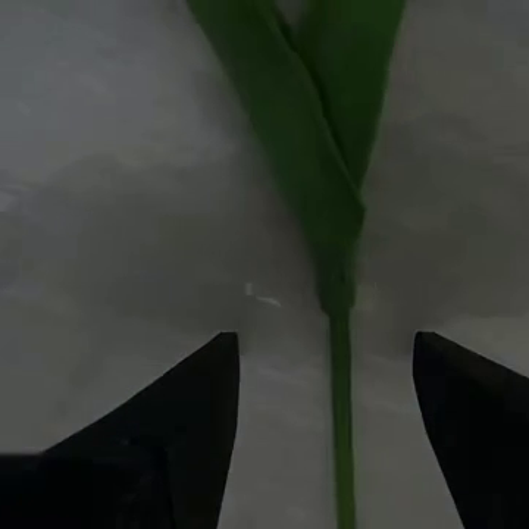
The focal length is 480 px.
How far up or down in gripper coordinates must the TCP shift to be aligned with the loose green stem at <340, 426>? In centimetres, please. 2.7 centimetres down
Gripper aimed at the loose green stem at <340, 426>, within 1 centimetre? No
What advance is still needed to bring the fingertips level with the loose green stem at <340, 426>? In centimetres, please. About 0.7 centimetres
